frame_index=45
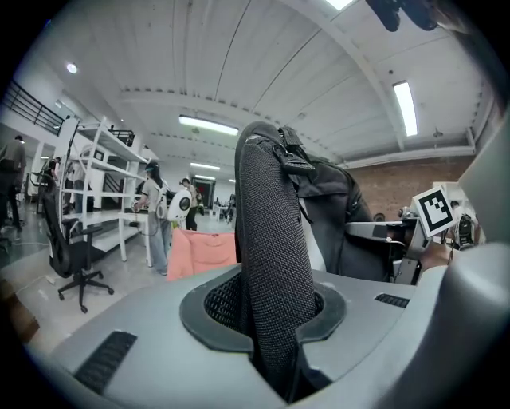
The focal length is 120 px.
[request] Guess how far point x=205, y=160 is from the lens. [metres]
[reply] Point x=205, y=160 sits about 5.16 meters away.
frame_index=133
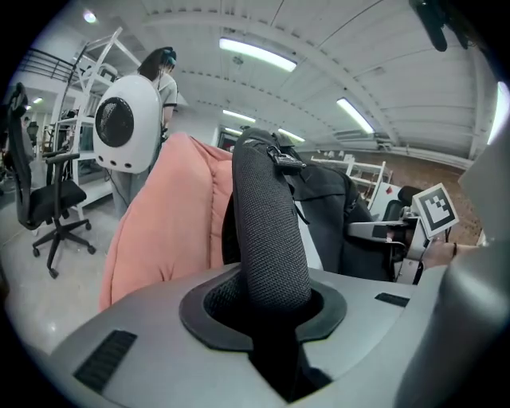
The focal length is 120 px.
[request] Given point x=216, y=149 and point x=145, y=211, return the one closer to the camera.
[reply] Going with point x=145, y=211.
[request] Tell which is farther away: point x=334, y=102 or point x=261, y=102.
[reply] Point x=261, y=102 is the farther one.
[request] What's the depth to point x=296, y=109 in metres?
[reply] That's 3.03 meters.
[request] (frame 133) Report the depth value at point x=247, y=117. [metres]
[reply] 3.87 meters or so.
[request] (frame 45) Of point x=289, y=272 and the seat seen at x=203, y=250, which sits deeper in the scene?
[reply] the seat seen at x=203, y=250
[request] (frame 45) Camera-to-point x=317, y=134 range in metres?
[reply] The depth is 2.52 meters.
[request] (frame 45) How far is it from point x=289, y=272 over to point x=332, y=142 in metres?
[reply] 3.66 meters or so.
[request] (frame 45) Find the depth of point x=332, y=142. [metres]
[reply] Estimated at 2.66 meters.
